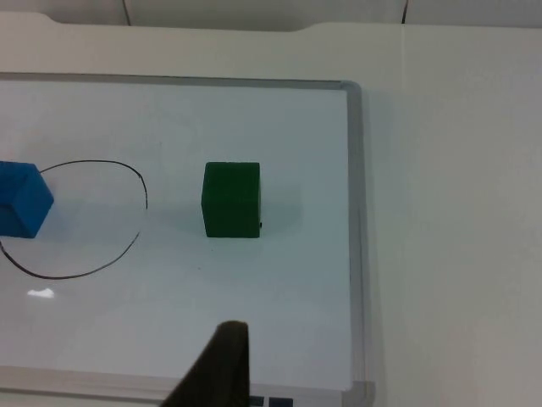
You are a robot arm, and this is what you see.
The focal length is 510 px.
If I poke the left side of the blue cube located at column 27, row 199, as seen in the image, does it move closer to the green cube located at column 230, row 195? -> yes
If the arm on the image's right takes whichever of the two is further right, which does it take, the green cube located at column 230, row 195 or the blue cube located at column 27, row 199? -> the green cube
